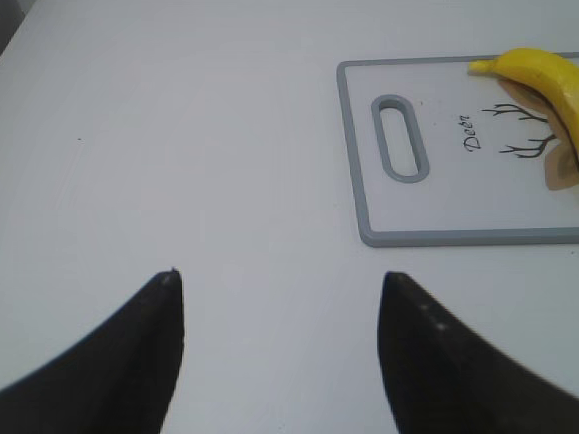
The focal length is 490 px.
Which side border of the image, right or left, has less space between it and the cutting board seen at (447, 153)?
A. right
B. left
A.
If the banana slid a bit leftward in the camera's view, would the room between it and the gripper become larger or smaller?
A. larger
B. smaller
B.
